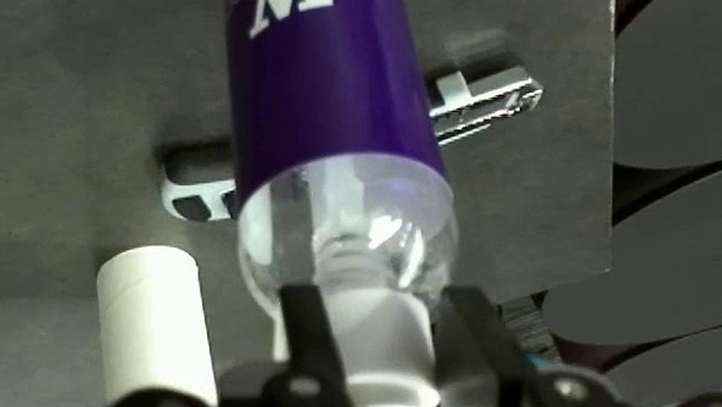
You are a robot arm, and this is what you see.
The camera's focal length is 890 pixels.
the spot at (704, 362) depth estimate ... 240.1 centimeters
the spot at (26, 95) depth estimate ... 32.6 centimeters
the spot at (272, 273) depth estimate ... 18.2 centimeters
